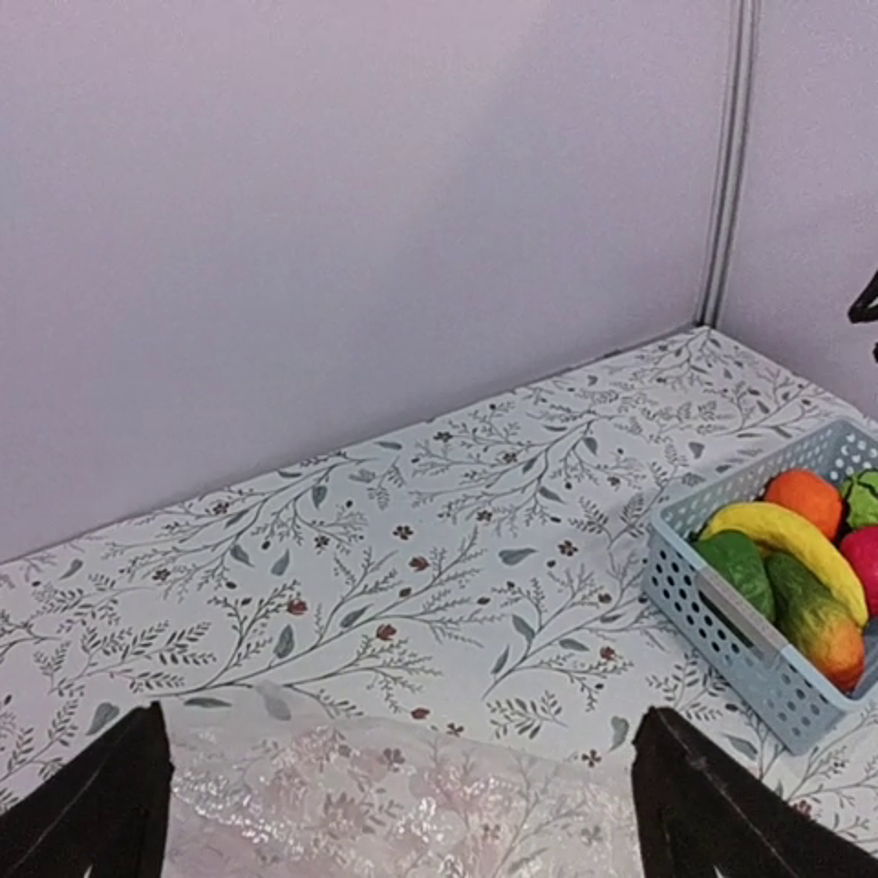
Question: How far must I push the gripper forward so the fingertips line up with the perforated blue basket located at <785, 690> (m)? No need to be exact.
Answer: Looks like 0.16 m.

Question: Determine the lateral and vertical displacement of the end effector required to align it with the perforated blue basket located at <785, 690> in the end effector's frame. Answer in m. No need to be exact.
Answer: Go 0.25 m right and 0.20 m down.

